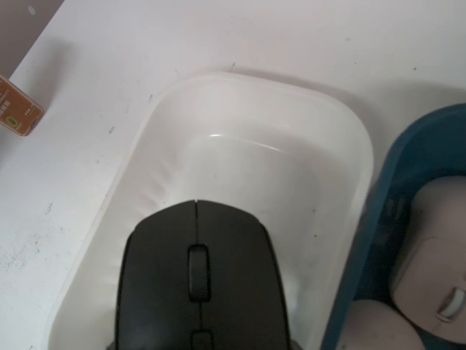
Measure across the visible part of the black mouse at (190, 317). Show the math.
True size ≈ 5.5 cm
Opposite edges: (116, 317), (286, 317)
Size in the image = 286 − 116 = 170 px
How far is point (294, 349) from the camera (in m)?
0.086
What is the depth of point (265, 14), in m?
0.276
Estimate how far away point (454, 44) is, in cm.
22.1
